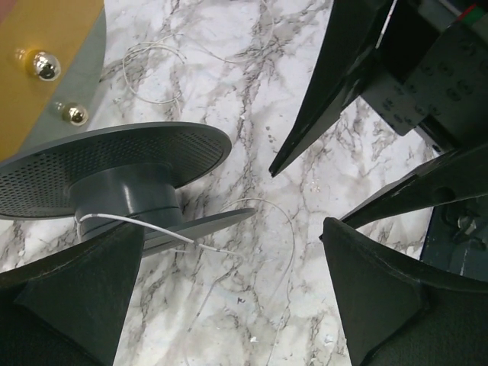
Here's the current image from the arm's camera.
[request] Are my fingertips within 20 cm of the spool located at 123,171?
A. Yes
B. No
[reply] A. Yes
